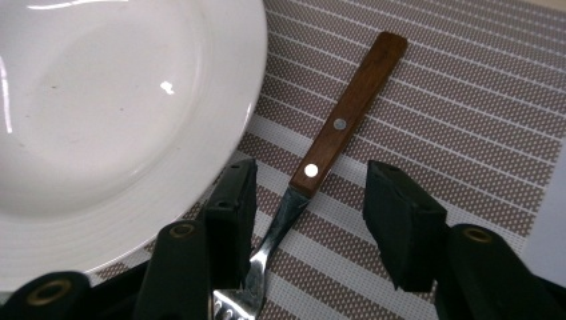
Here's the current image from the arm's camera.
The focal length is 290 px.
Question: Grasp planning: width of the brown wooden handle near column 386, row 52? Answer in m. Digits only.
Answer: 0.015

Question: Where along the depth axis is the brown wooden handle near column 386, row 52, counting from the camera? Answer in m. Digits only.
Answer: 0.159

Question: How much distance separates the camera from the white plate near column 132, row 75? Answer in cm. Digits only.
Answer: 17.8

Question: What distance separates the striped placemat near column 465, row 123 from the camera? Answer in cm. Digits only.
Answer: 15.2

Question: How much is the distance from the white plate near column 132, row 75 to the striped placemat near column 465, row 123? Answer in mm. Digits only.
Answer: 193

